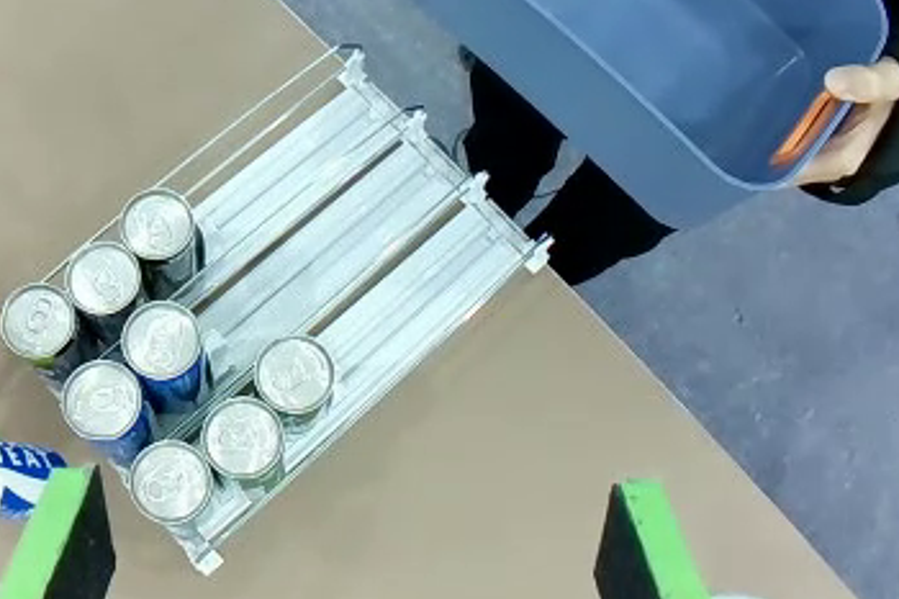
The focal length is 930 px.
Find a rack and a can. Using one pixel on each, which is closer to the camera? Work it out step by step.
Rack: at (350, 240), depth ≈ 75.9 cm
Can: at (104, 407), depth ≈ 56.3 cm
Depths: 56.3 < 75.9
Answer: can
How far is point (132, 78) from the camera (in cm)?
80.2
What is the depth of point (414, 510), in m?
0.694
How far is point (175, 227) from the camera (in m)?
0.626
